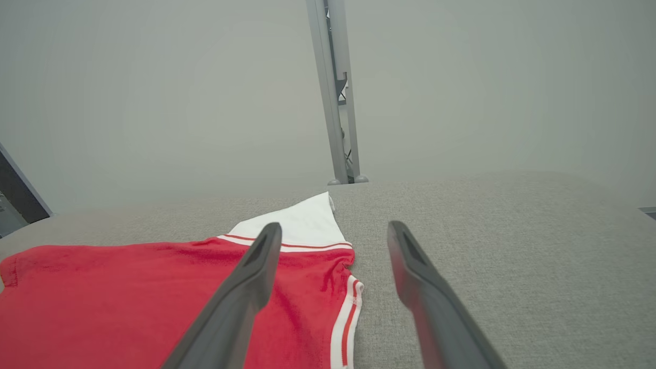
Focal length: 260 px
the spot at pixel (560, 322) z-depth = 18.0 centimetres
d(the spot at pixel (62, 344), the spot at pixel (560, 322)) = 41.3 centimetres
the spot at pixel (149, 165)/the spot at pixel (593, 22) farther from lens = the spot at pixel (149, 165)
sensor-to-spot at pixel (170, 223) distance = 39.3 centimetres
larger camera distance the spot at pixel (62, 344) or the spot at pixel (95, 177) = the spot at pixel (95, 177)
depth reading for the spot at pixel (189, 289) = 25.1 centimetres
